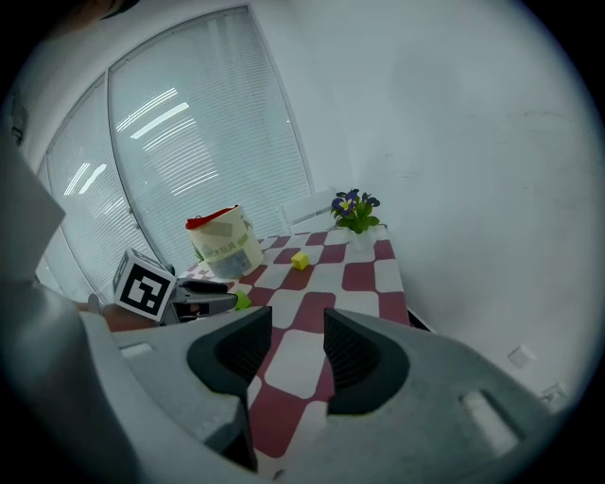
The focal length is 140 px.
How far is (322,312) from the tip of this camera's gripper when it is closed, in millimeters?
151

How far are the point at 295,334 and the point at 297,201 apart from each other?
0.672m

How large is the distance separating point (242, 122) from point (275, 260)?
2.467ft

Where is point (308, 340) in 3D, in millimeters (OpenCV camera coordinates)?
(12, 154, 190)

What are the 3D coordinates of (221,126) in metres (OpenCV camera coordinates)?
(-0.420, -0.603, 0.586)

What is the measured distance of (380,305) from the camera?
0.204 meters

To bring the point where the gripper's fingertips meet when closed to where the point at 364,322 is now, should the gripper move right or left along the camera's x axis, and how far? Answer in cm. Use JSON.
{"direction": "right", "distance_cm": 4.2}

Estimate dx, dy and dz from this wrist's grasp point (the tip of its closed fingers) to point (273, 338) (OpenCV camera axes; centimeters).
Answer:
(-3.7, 11.1, 10.0)

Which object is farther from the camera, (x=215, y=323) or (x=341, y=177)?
(x=341, y=177)

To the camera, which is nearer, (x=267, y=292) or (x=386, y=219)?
(x=267, y=292)

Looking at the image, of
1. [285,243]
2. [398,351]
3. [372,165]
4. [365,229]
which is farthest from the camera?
[372,165]

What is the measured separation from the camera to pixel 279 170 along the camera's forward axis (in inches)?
29.84

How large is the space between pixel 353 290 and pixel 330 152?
0.797 metres

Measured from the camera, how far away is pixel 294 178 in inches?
31.28

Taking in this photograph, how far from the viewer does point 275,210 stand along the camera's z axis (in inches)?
32.89

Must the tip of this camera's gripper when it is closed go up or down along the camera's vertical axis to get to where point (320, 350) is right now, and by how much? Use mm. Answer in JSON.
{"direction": "down", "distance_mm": 104}

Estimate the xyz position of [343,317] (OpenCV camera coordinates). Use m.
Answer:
(0.026, 0.048, 0.080)

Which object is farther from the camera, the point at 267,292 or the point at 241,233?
the point at 241,233

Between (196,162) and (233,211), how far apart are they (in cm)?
58.3

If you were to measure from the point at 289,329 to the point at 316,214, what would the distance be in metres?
0.717

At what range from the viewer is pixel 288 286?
0.312m

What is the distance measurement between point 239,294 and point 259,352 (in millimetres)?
233

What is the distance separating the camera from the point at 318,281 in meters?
0.303

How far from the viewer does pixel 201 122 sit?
544mm

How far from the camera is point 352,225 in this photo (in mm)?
296

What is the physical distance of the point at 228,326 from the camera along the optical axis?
0.061 m

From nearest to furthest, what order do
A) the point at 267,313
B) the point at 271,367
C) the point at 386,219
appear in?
the point at 267,313, the point at 271,367, the point at 386,219
